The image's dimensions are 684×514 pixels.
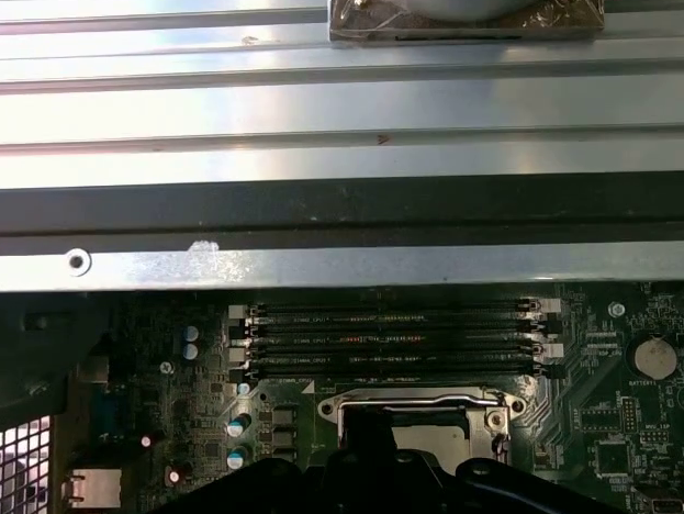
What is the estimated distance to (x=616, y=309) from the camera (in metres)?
0.217

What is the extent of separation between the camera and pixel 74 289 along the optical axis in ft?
0.249

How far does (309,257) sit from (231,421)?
0.172 meters

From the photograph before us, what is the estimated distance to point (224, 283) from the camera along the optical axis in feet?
0.246

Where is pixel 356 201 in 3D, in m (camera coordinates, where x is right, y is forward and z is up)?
(0.002, 0.074, 0.009)

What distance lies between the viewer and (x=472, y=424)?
0.680 ft

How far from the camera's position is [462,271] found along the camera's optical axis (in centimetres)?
7.4

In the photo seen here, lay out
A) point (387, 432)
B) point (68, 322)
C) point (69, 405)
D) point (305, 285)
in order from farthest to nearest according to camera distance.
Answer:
1. point (69, 405)
2. point (68, 322)
3. point (387, 432)
4. point (305, 285)

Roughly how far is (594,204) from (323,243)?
0.046m

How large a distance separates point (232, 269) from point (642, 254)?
0.070m

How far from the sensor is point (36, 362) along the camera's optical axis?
0.483ft

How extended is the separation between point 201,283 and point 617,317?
0.218 meters

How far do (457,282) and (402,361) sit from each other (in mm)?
151

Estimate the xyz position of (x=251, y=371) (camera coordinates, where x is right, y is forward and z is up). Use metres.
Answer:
(-0.043, 0.206, -0.055)

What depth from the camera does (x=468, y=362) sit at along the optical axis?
0.707 ft

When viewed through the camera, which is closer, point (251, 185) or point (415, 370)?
point (251, 185)

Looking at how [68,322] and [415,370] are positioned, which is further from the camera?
[415,370]

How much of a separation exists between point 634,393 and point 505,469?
150 mm

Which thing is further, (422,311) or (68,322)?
(422,311)

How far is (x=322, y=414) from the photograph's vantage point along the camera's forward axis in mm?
216

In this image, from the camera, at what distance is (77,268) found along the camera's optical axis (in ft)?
0.249

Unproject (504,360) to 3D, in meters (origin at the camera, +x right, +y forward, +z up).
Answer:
(0.080, 0.214, -0.051)

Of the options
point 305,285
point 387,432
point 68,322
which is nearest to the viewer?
point 305,285
